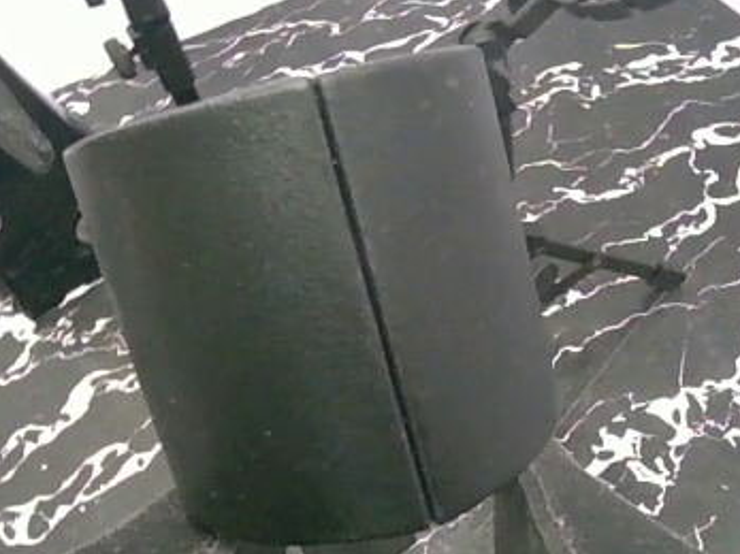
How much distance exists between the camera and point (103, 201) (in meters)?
0.09

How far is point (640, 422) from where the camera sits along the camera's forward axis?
1.383ft

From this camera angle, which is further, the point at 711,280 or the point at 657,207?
the point at 657,207

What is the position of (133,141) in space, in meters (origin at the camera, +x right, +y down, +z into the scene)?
(-0.023, -0.013, 0.084)

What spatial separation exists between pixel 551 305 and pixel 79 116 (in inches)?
16.32

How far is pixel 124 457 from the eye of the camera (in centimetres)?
46.6

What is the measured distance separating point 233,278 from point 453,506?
0.03 metres

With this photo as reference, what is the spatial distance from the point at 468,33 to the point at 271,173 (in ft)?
0.85

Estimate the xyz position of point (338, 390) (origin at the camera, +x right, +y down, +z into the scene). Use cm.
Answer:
(-0.3, 1.2, 8.5)

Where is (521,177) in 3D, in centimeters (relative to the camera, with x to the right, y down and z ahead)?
(10.0, -6.5, 54.8)

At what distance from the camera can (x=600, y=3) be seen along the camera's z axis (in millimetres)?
276

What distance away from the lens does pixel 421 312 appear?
0.284ft

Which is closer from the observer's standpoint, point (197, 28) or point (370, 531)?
point (370, 531)

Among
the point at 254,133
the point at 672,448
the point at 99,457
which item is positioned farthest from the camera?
the point at 99,457

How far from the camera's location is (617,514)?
0.09m

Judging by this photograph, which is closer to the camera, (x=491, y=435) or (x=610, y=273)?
(x=491, y=435)

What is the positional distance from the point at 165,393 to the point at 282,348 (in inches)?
0.63

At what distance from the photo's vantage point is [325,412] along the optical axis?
8.5cm

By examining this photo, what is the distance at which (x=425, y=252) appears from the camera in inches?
3.42

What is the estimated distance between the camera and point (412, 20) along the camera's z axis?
2.237 ft

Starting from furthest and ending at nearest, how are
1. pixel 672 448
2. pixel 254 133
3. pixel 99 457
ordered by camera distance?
pixel 99 457
pixel 672 448
pixel 254 133

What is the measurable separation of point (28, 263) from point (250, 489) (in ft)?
1.60

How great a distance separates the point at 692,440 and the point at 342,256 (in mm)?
376
